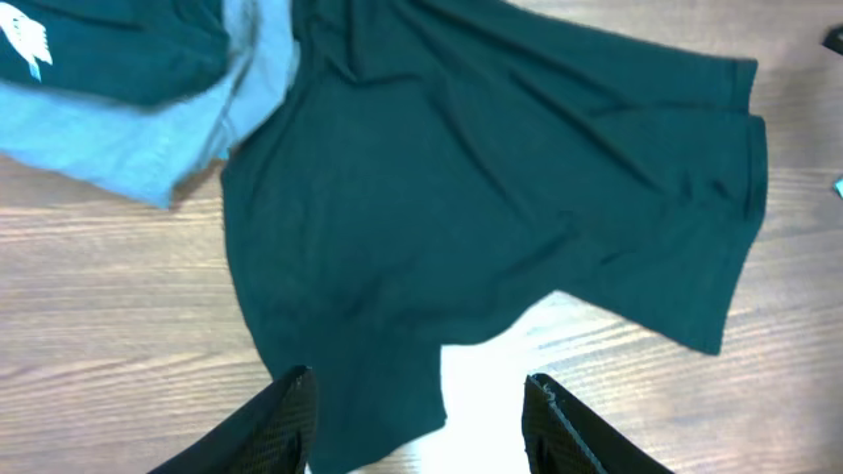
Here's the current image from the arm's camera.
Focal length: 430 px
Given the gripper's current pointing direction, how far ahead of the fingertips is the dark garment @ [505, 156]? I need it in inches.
About 15.8 inches along the axis.
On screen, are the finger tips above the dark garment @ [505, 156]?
No.
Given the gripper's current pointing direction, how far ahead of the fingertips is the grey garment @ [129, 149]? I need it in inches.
About 11.3 inches along the axis.
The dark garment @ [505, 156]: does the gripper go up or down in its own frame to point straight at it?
It's down in the gripper's frame.
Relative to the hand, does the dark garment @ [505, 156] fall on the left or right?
My answer: right.
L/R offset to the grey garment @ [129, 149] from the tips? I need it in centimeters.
25.1 centimeters to the left, roughly.
